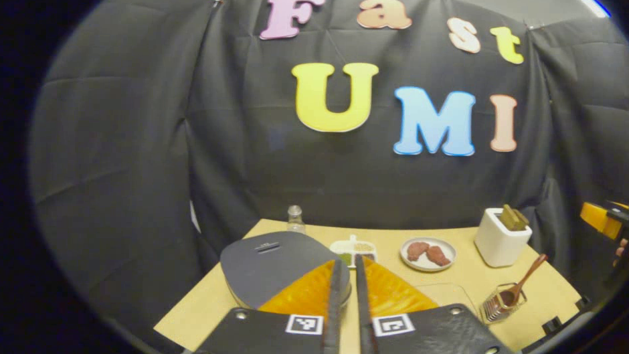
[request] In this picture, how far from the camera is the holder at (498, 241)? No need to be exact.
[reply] 48 centimetres, roughly.
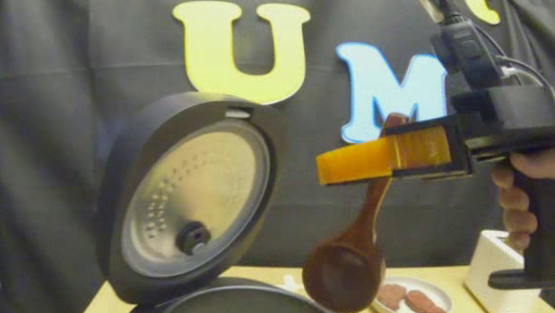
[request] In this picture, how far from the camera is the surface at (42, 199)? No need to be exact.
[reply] 76 centimetres, roughly.
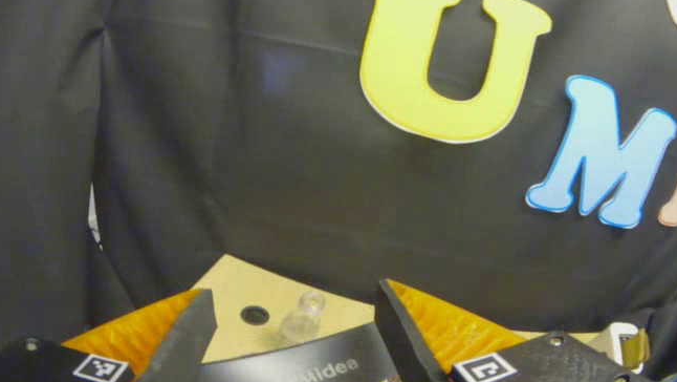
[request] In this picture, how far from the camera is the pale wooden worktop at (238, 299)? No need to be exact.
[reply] 67 centimetres, roughly.
